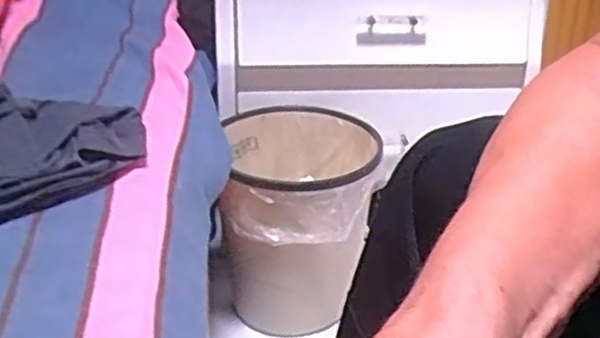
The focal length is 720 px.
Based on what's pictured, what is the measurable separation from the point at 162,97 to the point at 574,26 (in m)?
0.860

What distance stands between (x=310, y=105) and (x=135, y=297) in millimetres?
570

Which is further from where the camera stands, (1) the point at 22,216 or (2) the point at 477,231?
(1) the point at 22,216

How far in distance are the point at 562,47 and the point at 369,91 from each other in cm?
53.0

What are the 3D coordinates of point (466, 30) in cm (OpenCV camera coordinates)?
(25.7, -21.5, 108.1)

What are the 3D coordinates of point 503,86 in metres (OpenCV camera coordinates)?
(0.327, -0.133, 1.121)

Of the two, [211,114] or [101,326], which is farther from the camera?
[211,114]

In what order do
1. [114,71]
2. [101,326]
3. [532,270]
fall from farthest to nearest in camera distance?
[114,71] → [101,326] → [532,270]

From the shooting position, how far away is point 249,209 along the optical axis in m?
0.925

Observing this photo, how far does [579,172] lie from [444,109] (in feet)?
2.737

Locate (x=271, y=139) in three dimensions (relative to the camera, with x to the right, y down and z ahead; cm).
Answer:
(-4.0, -4.6, 110.6)

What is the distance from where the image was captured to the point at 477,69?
3.646 ft

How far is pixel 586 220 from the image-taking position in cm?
29.6

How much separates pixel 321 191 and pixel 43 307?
0.408 m

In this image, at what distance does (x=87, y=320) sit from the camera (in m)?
0.542

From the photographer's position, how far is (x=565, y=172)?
0.303m

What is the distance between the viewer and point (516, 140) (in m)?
0.324

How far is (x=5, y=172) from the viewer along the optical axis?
64.2 cm

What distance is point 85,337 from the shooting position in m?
0.526

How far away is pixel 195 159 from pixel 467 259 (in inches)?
22.81

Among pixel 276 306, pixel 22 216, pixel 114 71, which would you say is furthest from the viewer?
pixel 276 306

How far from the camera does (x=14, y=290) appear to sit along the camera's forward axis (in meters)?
0.577

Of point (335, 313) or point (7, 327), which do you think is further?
point (335, 313)
